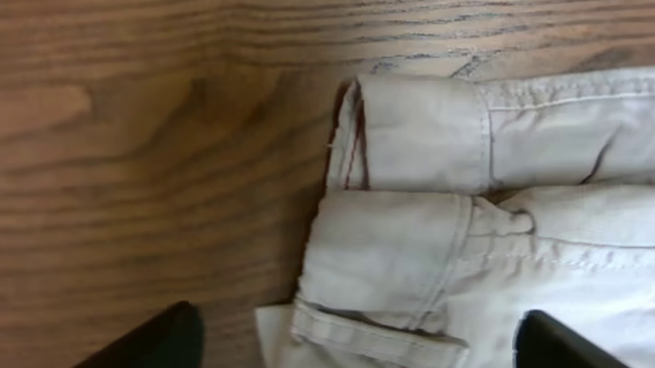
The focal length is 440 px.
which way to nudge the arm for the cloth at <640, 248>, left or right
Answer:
For the cloth at <640, 248>, it's right.
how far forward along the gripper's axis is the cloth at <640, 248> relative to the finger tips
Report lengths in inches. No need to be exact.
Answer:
Roughly 2 in ahead of the tips.
